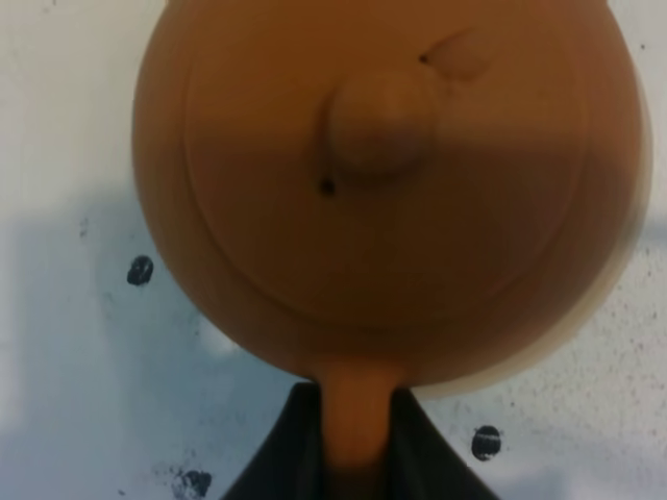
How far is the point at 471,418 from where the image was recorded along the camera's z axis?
6.22 inches

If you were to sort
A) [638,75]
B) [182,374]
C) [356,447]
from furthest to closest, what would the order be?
1. [182,374]
2. [638,75]
3. [356,447]

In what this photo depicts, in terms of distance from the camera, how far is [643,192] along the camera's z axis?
5.71 inches

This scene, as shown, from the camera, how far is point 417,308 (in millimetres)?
96

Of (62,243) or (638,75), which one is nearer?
(638,75)

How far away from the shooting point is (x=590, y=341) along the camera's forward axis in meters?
0.152

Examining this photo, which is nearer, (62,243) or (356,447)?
(356,447)

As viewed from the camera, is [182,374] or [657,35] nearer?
[657,35]

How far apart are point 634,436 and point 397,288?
0.093 metres

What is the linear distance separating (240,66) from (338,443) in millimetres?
59

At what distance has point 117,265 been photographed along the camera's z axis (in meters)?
0.168

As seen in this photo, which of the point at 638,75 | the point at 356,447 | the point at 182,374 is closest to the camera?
the point at 356,447

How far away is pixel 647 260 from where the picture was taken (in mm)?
148

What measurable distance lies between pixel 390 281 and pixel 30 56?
0.123 meters

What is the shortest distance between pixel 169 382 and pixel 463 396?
7.7 centimetres

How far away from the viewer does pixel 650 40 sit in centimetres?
14.3

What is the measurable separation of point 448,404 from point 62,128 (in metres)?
0.121

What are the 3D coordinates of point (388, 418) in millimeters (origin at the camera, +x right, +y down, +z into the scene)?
(8, 25, 92)

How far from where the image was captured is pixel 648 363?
15.0 centimetres

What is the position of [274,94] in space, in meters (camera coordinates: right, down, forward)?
(-0.009, -0.024, 0.098)

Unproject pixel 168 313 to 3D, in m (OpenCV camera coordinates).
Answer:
(-0.043, 0.017, 0.167)

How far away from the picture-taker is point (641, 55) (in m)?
0.143
